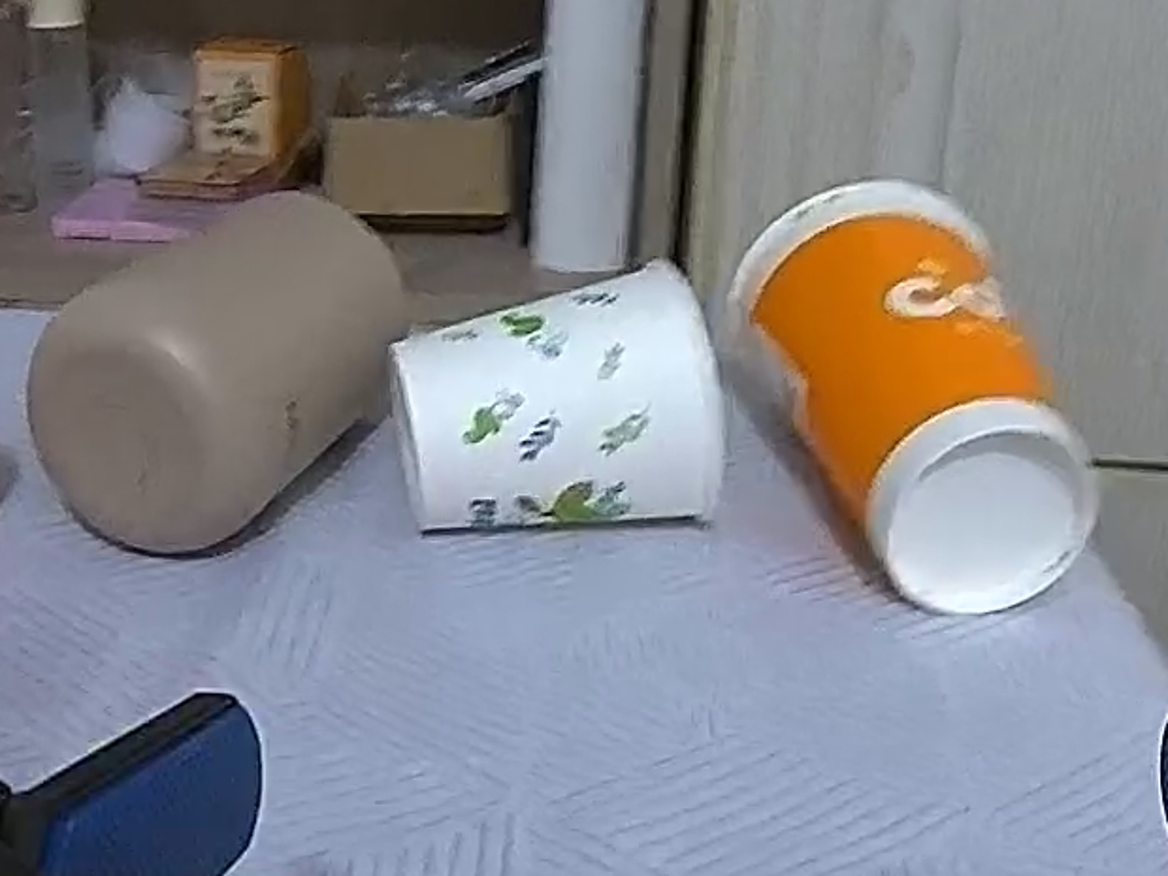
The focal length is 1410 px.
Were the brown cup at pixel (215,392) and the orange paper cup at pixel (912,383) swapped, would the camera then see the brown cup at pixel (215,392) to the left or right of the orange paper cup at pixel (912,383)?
right
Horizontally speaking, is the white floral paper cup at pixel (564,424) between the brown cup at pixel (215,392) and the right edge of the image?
yes
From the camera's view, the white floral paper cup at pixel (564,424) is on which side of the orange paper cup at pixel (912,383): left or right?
left
